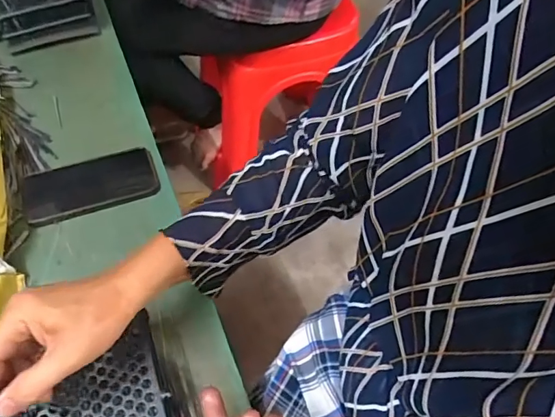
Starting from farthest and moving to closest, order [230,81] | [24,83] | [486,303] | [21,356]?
[230,81], [24,83], [21,356], [486,303]

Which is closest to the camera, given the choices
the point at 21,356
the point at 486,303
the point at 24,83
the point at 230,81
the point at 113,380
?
the point at 486,303

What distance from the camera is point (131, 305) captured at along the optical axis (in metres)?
0.318

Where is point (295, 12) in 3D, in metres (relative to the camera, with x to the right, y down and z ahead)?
(0.028, -0.353, 0.852)

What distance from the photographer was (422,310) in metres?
0.318

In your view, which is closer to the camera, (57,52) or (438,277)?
(438,277)

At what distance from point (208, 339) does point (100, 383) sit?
0.398 feet

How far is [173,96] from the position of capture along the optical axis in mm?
1069

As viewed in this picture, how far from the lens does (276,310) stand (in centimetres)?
114.5

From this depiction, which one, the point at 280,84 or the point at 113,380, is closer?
the point at 113,380

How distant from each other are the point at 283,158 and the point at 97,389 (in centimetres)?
25.2

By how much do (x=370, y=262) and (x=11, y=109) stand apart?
0.548 metres

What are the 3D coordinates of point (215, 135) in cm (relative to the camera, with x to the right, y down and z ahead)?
(-16.6, -19.0, 118.7)

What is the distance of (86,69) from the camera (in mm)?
689

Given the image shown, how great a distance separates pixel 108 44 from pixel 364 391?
0.646 meters

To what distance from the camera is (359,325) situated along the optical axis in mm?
436

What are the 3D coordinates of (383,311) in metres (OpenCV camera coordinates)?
(0.079, 0.079, 0.352)

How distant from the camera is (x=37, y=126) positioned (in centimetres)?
60.7

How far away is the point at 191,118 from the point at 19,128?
1.900 ft

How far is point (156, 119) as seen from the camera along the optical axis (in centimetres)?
128.3

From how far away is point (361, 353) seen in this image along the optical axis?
42.1cm

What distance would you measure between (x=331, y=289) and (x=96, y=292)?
37.85 inches

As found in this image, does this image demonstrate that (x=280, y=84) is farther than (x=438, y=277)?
Yes
